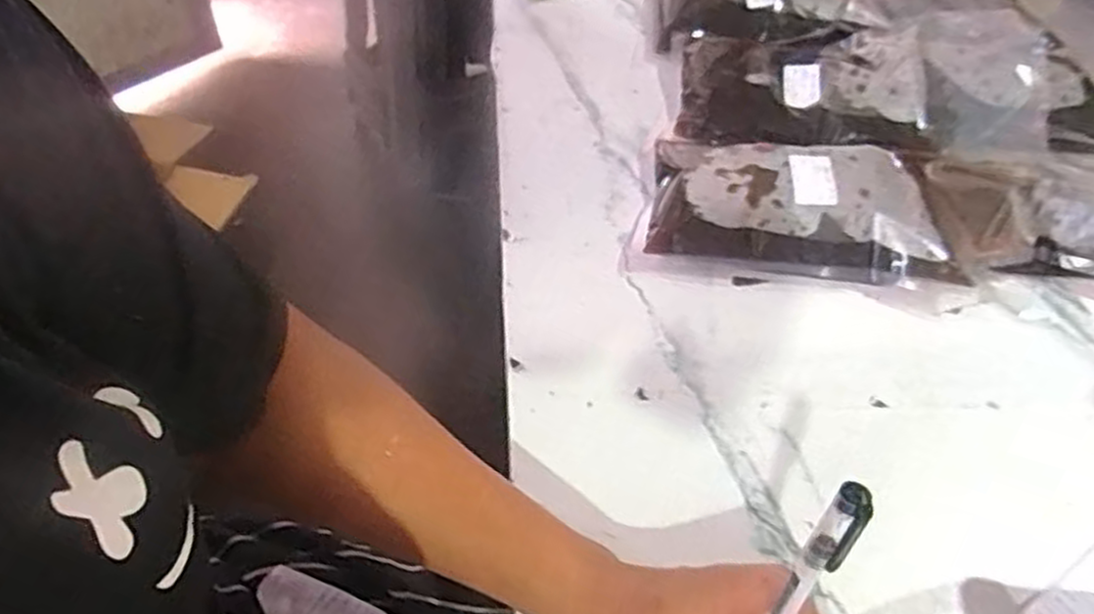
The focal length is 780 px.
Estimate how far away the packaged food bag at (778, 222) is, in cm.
51.8
